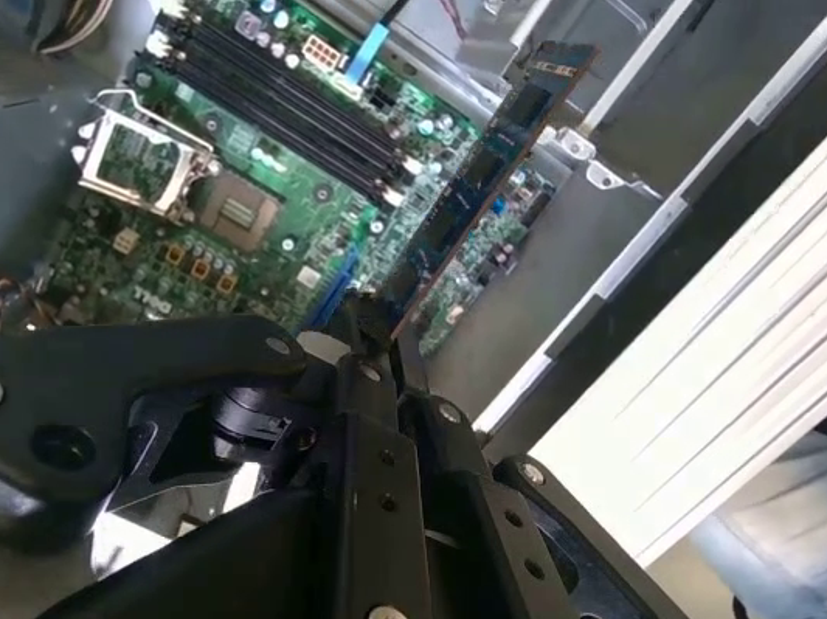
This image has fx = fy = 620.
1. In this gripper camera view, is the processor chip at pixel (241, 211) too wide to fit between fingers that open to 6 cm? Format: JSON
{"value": false}
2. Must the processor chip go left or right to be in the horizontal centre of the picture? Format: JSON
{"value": "right"}
